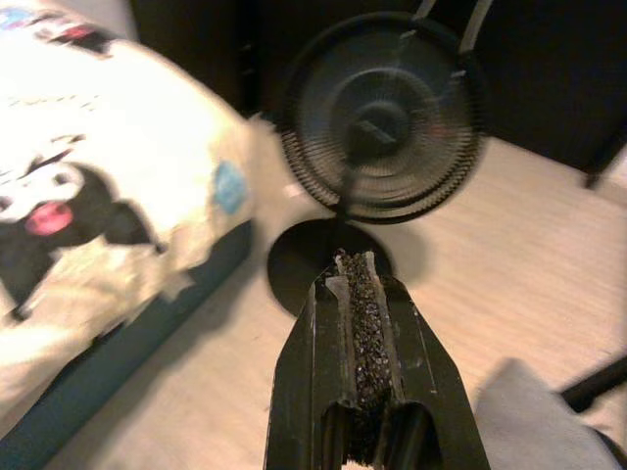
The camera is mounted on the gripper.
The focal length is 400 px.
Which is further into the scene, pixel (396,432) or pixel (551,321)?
Pixel (551,321).
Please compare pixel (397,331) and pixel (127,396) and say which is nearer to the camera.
Closer: pixel (397,331)
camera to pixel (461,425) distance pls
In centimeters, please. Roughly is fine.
That's 6 centimetres.
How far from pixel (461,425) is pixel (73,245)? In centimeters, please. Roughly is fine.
That's roughly 52 centimetres.
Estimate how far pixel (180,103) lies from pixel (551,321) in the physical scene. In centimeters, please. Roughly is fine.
Around 92 centimetres, point to point.
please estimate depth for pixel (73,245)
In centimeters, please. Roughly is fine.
Looks like 48 centimetres.
